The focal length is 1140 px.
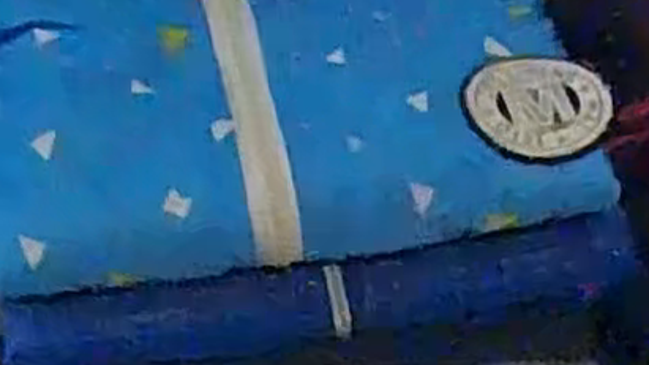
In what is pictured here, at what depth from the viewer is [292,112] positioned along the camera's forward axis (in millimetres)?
429

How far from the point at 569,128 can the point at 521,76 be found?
3.0 centimetres

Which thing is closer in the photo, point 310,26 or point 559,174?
point 559,174

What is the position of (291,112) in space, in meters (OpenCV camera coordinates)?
(-0.013, -0.026, 0.428)

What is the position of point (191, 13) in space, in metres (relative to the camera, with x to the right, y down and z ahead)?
(-0.055, -0.070, 0.471)

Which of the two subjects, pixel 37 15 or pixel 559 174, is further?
pixel 37 15

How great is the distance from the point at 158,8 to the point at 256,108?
0.07m

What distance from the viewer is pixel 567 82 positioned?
1.423 feet

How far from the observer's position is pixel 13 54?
0.45m

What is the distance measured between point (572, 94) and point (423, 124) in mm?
58

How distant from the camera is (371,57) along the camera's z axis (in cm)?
44.8

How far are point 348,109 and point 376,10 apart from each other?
62 mm

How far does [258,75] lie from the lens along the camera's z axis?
44.3cm

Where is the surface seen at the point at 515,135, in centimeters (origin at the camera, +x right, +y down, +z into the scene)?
(7.0, -1.7, 41.9)

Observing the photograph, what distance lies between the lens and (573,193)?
1.370 ft

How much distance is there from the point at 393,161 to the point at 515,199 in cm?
4.6

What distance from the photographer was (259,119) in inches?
16.71

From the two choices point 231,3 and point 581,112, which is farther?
point 231,3

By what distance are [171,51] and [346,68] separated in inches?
2.85

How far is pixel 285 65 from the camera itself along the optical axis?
0.45m

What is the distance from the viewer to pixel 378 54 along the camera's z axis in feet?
1.47
